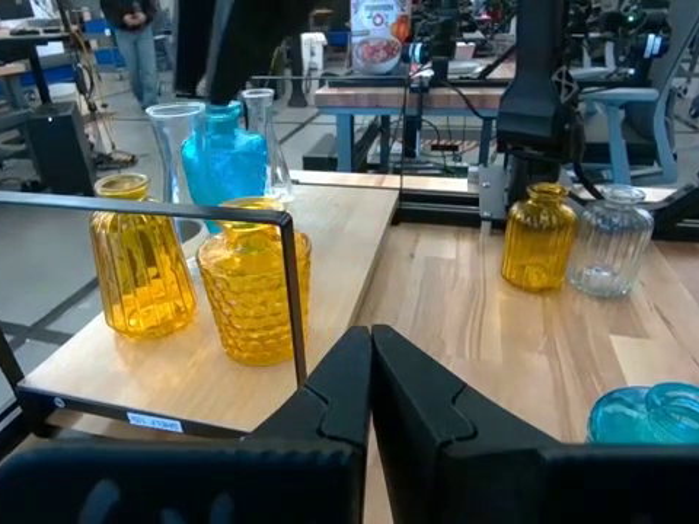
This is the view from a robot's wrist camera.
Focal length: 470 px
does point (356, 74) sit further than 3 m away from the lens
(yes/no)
no
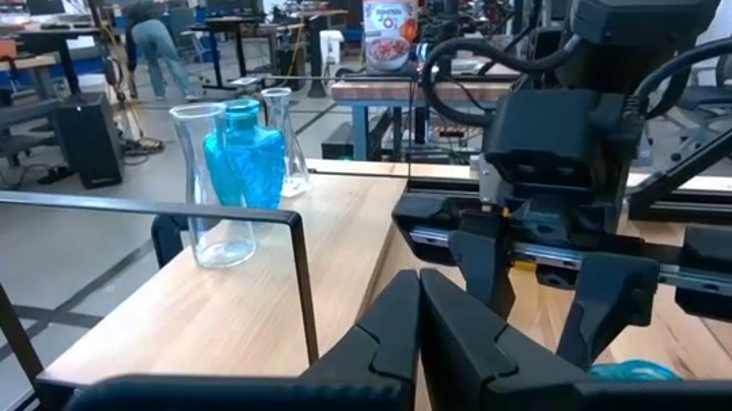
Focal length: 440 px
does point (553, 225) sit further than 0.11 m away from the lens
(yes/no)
yes
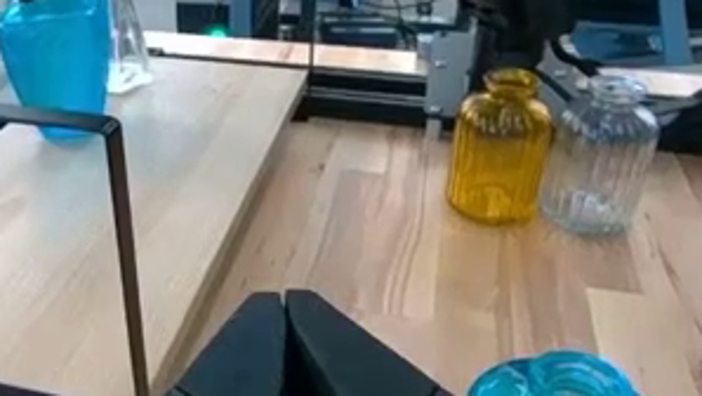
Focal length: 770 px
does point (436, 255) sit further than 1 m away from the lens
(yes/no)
no
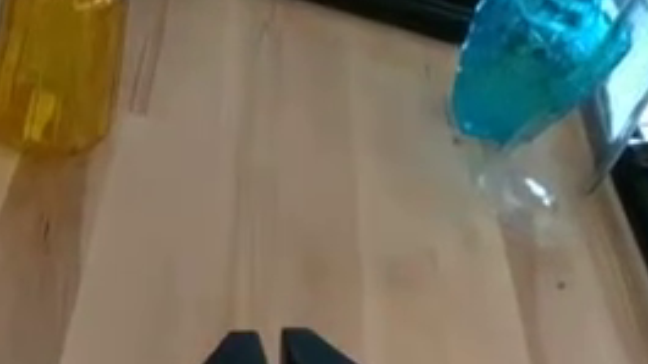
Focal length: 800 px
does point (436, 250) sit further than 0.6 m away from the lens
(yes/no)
no
